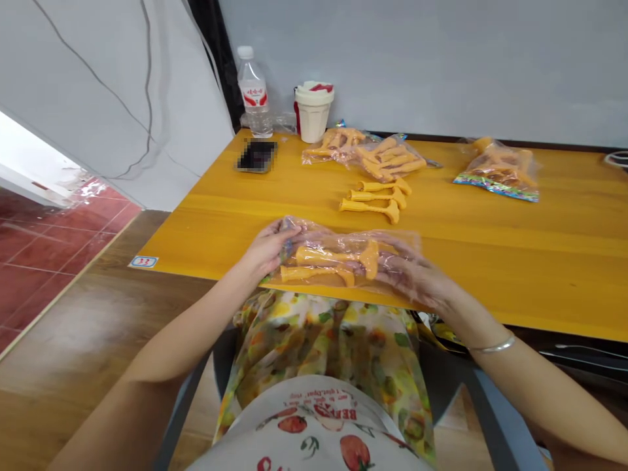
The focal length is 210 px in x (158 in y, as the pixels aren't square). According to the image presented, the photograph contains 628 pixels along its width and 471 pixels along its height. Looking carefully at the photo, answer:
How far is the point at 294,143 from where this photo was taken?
1.870ft

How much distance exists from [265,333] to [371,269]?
0.334 m

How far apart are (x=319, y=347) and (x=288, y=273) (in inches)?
9.69

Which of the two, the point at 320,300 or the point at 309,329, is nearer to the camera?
the point at 309,329

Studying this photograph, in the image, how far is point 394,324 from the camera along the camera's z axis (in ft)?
1.601

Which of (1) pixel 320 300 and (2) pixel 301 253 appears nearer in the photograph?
(2) pixel 301 253

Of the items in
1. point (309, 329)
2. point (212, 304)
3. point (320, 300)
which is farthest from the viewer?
point (320, 300)

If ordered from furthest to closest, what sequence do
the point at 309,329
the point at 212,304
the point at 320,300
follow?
1. the point at 320,300
2. the point at 309,329
3. the point at 212,304

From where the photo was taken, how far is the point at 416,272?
261mm

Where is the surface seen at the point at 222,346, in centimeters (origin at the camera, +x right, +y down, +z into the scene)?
(-20.2, 32.2, 44.6)

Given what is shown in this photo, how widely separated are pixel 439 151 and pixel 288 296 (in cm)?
65.5

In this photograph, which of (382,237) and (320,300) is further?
(320,300)

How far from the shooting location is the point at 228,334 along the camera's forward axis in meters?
0.466

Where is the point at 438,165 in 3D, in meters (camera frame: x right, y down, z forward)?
(0.298, -0.223, 0.516)

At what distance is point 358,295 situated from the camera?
0.313 meters

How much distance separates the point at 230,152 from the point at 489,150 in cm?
60.4

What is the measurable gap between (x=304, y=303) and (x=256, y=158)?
58.5 cm

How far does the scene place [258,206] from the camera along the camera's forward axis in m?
0.424

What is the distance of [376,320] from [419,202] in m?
0.366

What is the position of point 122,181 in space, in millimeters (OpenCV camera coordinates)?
(-999, -372, 1013)

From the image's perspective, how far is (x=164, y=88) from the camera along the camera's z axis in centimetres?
53.5

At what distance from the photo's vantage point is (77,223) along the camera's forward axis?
1371 millimetres

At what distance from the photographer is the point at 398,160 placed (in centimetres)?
49.2
